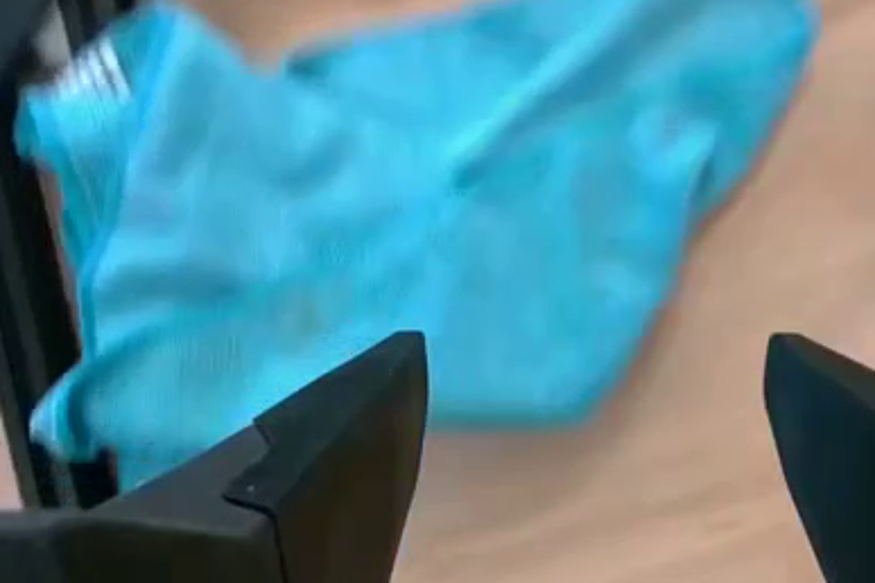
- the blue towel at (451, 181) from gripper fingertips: 0.16 m.
